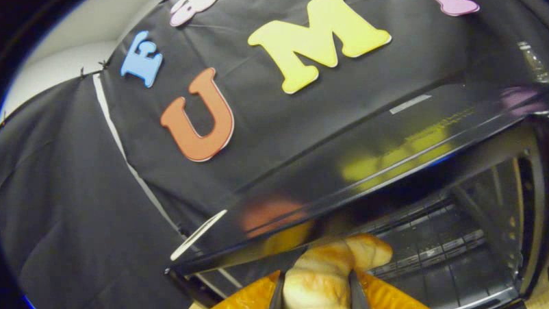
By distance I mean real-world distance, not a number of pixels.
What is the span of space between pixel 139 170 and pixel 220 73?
63.2cm

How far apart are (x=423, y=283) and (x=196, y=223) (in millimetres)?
846

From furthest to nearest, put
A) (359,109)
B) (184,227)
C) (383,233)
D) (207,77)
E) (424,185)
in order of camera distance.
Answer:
(184,227) > (207,77) > (359,109) > (383,233) > (424,185)

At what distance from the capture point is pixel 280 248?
109 mm

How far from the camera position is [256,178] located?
676 mm

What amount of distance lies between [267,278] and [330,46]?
61.3 cm

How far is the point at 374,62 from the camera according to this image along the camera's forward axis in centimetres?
49.0

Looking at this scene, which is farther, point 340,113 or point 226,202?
point 226,202

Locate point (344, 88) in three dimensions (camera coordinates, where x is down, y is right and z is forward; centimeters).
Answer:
(-20.1, 17.4, 53.4)

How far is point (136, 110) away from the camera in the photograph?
0.865 metres

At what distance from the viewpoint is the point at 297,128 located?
23.64 inches

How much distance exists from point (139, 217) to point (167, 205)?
15.3 centimetres

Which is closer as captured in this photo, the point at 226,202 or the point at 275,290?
the point at 275,290

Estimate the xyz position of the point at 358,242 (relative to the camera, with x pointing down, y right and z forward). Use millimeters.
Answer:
(70, 58, 135)

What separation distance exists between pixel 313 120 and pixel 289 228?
0.509 meters

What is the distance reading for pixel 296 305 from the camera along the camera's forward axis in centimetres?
9.3

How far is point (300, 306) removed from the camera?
9.2 cm

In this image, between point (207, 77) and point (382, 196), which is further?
point (207, 77)

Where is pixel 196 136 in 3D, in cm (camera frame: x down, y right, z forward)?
(-7.8, -27.9, 74.8)

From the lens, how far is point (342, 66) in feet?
1.728

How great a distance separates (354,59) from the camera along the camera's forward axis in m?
0.510

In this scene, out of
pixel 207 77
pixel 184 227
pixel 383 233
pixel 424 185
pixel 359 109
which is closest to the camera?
pixel 424 185

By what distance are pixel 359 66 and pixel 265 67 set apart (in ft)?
0.874
